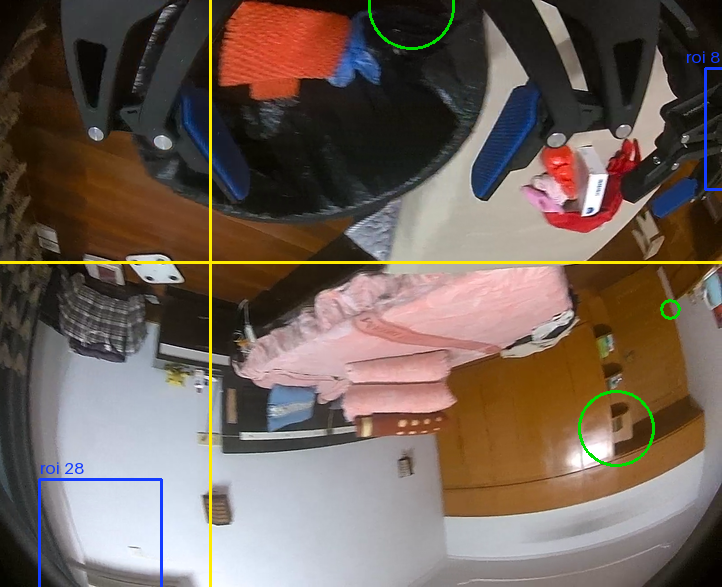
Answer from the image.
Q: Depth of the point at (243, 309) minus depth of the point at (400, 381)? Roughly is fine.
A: 9 inches.
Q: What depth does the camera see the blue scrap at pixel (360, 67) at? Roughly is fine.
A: 11 inches.
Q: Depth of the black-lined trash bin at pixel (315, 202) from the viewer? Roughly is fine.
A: 14 inches.
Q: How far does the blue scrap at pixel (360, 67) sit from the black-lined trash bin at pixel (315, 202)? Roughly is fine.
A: 8 inches.
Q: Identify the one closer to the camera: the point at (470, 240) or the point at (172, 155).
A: The point at (172, 155).
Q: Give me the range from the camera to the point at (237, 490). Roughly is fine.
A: 57 inches.
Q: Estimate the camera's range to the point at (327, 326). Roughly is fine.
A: 46 inches.
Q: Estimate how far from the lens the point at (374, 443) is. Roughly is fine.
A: 101 inches.
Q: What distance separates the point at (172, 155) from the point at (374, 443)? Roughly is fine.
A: 119 inches.
